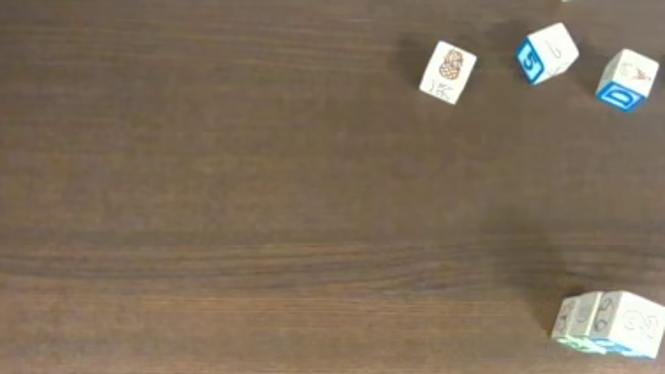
distance from camera to the surface at [344, 90]:
45.0 centimeters.
the surface at [175, 263] camera depth:
41.3 centimeters.
viewer distance to the surface at [119, 34]:
46.3 centimeters.
the surface at [441, 253] camera depth:
41.6 centimeters.
the surface at [334, 316] z-depth:
40.3 centimeters.
est. distance the surface at [334, 316] to the surface at [175, 263]:
11.9 centimeters.
the surface at [152, 284] distance from viewpoint:
40.9 centimeters.
the surface at [14, 334] range from camera:
39.9 centimeters.
